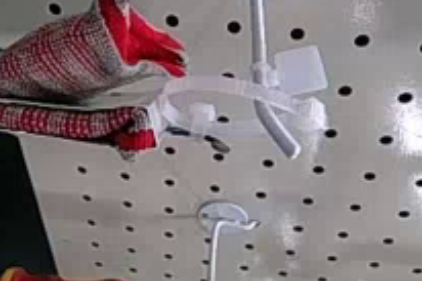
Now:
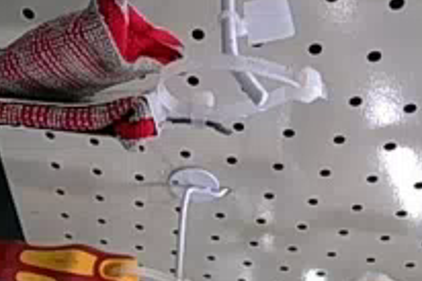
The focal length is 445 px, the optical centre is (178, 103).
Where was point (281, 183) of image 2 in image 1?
[311, 217]
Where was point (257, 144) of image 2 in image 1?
[286, 180]
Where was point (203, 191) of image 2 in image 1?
[233, 224]
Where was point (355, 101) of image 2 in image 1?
[385, 140]
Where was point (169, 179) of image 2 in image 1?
[198, 212]
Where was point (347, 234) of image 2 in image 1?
[378, 267]
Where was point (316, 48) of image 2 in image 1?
[346, 89]
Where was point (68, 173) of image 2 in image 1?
[99, 205]
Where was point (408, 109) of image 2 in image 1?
out of view
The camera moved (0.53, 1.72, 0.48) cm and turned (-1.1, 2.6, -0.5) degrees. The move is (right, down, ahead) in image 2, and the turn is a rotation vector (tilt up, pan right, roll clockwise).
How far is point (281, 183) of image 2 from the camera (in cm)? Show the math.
In image 1: (311, 217)
Lens distortion: small
Corrected for the turn = (311, 217) rotated by (1.1, -2.6, 0.5) degrees = (288, 208)
Disparity in y = 208 − 183 = 25 px
Pixels from centre = 208 − 103 = 105 px
Depth = (focal length × move down − pixels from centre × move ahead) ÷ disparity = (445 × 1.72 − 105 × 0.48) ÷ 25 = (765.4 − 50.4) ÷ 25 = 715 ÷ 25 = 28.6 cm
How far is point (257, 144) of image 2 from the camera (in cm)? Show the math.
In image 1: (286, 180)
Lens distortion: small
Corrected for the turn = (286, 180) rotated by (1.1, -2.6, 0.5) degrees = (264, 171)
Disparity in y = 171 − 144 = 27 px
Pixels from centre = 171 − 103 = 68 px
Depth = (focal length × move down − pixels from centre × move ahead) ÷ disparity = (445 × 1.72 − 68 × 0.48) ÷ 27 = (765.4 − 32.64) ÷ 27 = 732.76 ÷ 27 = 27.1 cm
